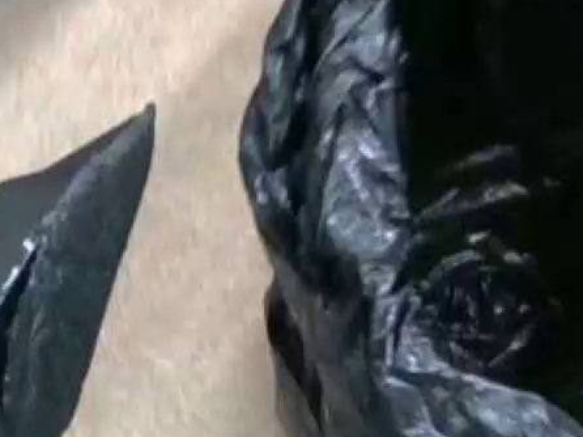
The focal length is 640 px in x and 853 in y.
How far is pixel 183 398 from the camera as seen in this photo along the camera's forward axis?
1.366ft

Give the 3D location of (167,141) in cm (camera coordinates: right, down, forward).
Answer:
(-9.1, -4.4, 48.8)

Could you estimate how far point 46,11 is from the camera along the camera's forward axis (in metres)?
0.521

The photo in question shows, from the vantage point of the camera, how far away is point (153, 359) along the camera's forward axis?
423 mm

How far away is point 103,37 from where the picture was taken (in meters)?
0.519

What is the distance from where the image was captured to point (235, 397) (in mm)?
421

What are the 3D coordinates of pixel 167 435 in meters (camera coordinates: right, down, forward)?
(-0.074, 0.098, 0.407)

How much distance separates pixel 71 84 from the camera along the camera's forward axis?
497 mm

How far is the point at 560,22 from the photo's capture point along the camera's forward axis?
0.285 metres

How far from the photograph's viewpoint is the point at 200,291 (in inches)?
17.45

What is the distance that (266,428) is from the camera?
16.43 inches

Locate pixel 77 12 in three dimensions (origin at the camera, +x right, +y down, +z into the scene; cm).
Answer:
(-17.2, -12.6, 52.5)
